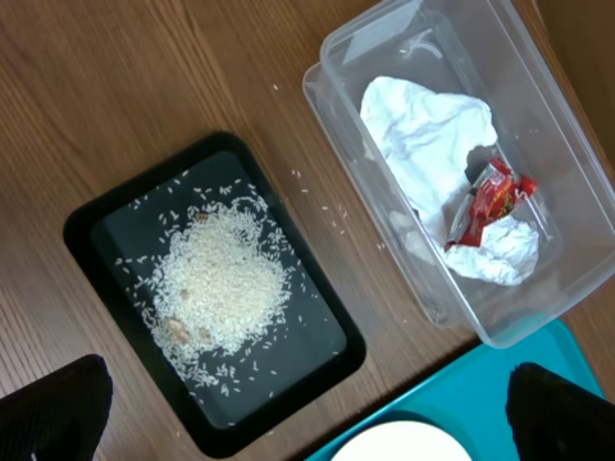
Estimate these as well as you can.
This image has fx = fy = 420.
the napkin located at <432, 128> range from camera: 0.428 meters
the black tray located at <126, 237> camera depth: 0.413 meters
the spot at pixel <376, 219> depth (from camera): 0.451 meters
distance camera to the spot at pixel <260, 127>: 0.441 meters
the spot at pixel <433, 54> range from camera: 0.468 meters
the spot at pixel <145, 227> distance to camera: 0.416 meters
